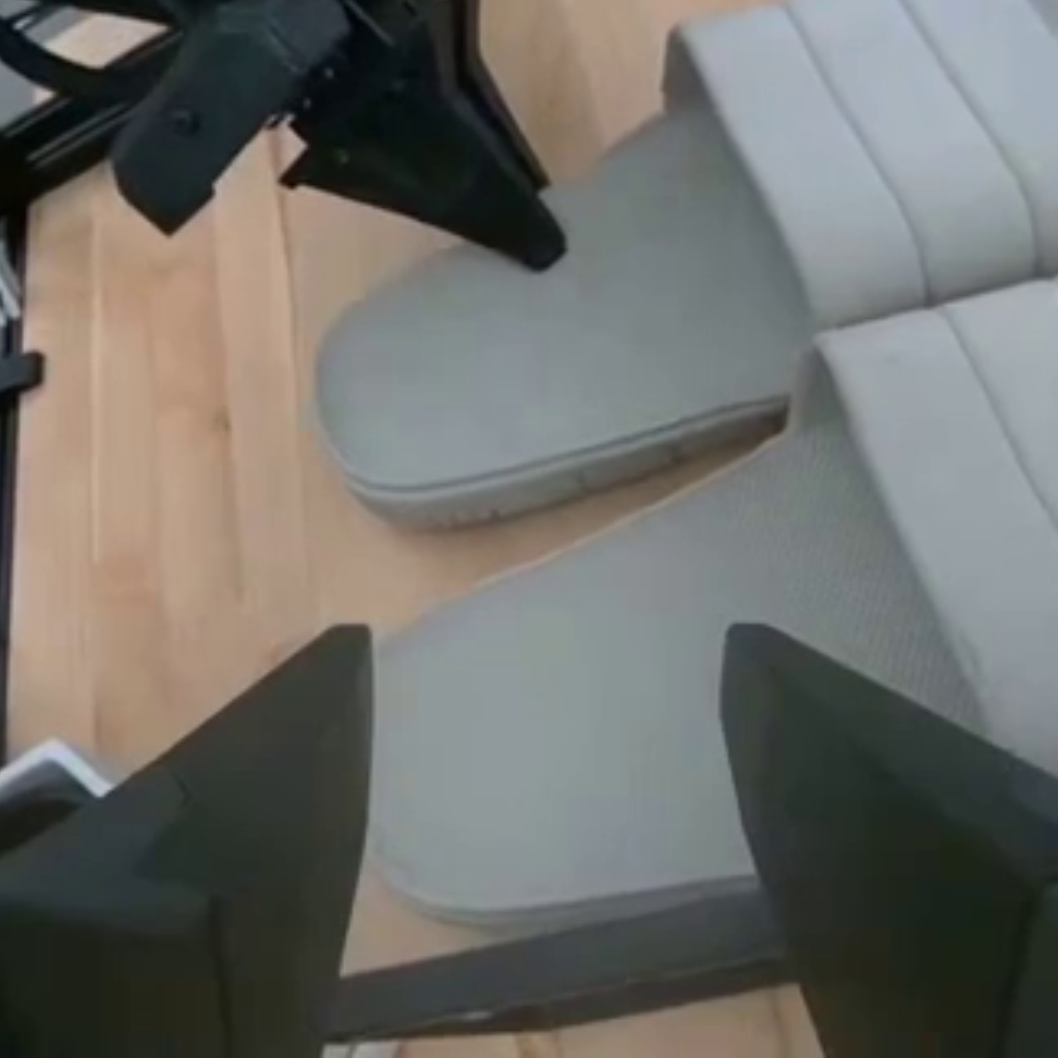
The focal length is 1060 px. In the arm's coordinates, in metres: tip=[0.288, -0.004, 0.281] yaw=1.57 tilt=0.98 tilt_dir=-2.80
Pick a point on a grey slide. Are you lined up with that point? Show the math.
Grey slide: pixel (951, 128)
Spot straight below the gripper: (795, 863)
Gap right in the image ≈ 0.060 m
Gap up in the image ≈ 0.136 m
Image right, in the arm's axes = (cos(yaw), sin(yaw)) = (cos(1.57), sin(1.57)) = (0.001, 1.000)
Image up, in the arm's axes = (-sin(yaw), cos(yaw)) = (-1.000, 0.001)
Move = gap right · image right + gap up · image up = 0.060 · (0.001, 1.000) + 0.136 · (-1.000, 0.001) = (-0.136, 0.060) m
Target = tip + move = (0.288, -0.004) + (-0.136, 0.060) = (0.152, 0.056) m
Distance to move = √((-0.136)² + 0.060²) = 0.149 m
Lined up (within 0.02 m)? 0.149 ≥ 0.02, so no
